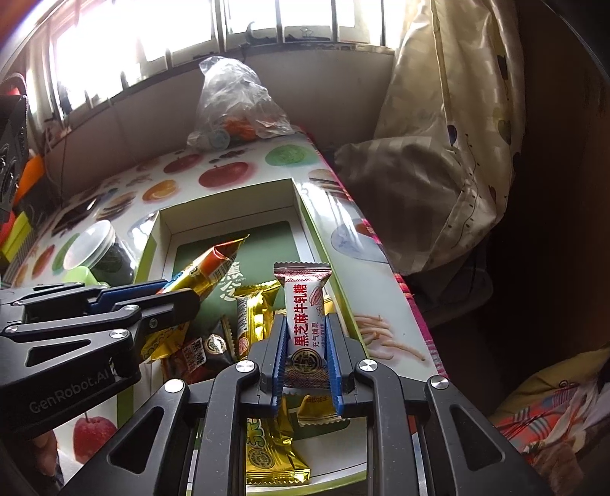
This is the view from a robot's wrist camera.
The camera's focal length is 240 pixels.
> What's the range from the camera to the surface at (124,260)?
18.9 cm
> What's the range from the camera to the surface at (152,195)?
32.4 cm
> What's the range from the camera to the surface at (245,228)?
23.0 cm
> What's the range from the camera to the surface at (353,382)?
7.4 cm
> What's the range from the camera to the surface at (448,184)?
41.5 cm
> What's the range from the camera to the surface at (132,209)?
30.2 cm
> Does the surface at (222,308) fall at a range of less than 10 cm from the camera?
no
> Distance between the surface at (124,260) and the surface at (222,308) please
12.7 cm
